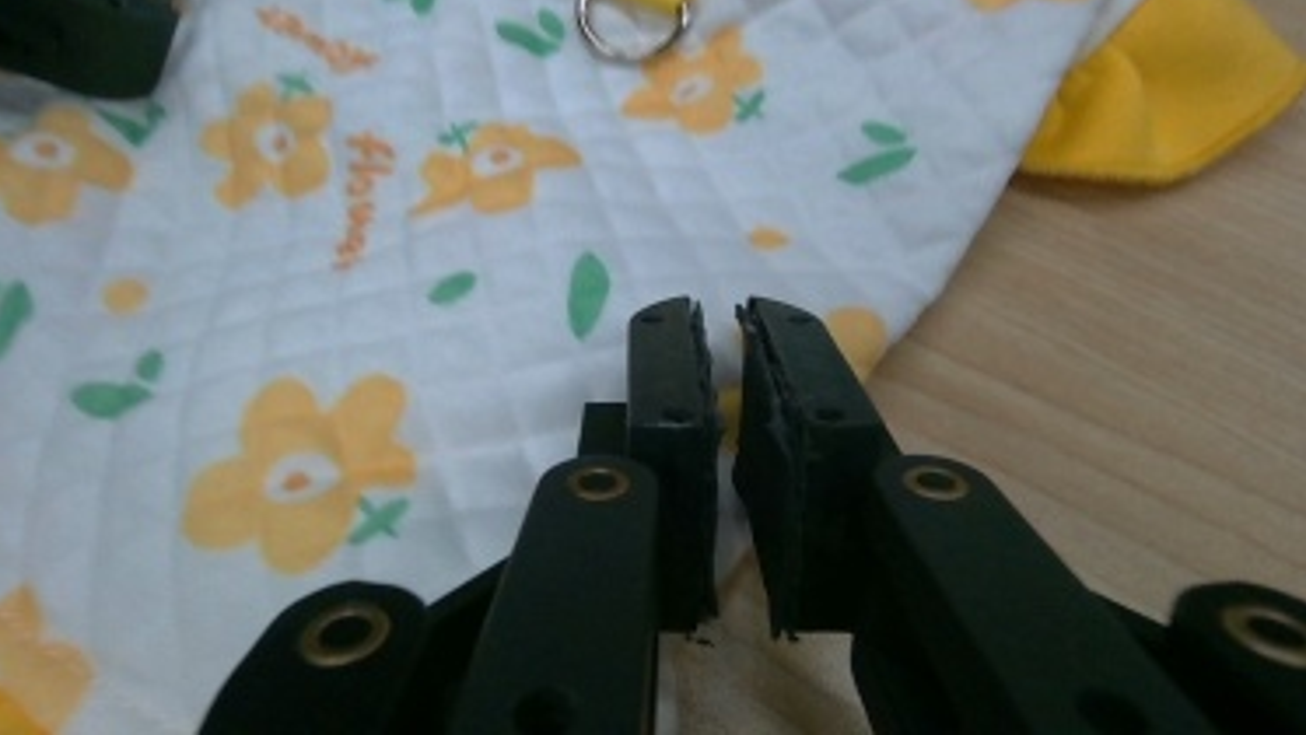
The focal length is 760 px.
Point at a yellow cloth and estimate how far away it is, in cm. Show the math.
Position in the image: (1192, 78)
Edges: (1099, 51), (1211, 162)
Apparent size = sqrt((1211 - 1099)^2 + (162 - 51)^2) = 158 px
Physical size ≈ 2.9 cm
Depth = focal length * physical size / apparent size = 760 * 2.9 / 158 = 13.9 cm
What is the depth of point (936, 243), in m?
0.127
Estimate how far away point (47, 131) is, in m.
0.148
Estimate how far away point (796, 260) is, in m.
0.126
